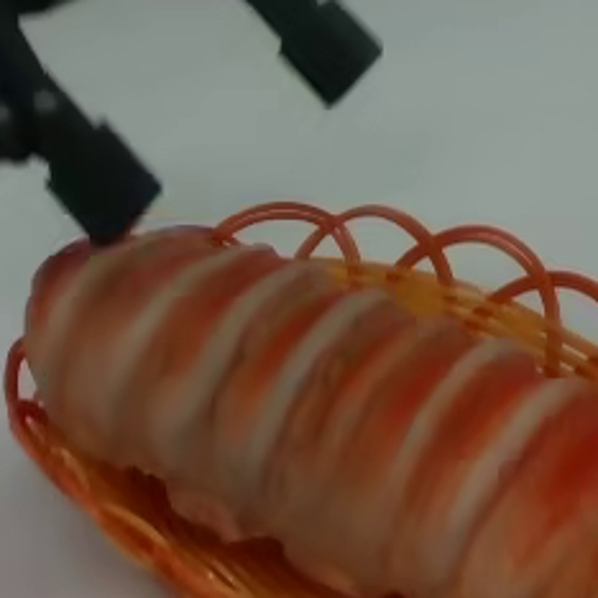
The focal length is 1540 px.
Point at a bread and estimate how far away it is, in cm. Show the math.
Position in the image: (351, 428)
Endpoints: (289, 556), (402, 304)
Size in pixels = √((402 - 289)² + (556 - 304)²) = 276 px
Real size ≈ 5.5 cm
Distance = focal length · real size / size in pixels = 1540 · 5.5 / 276 = 30.7 cm
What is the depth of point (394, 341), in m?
0.305
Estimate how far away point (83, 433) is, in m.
0.324
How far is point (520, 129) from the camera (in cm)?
53.4
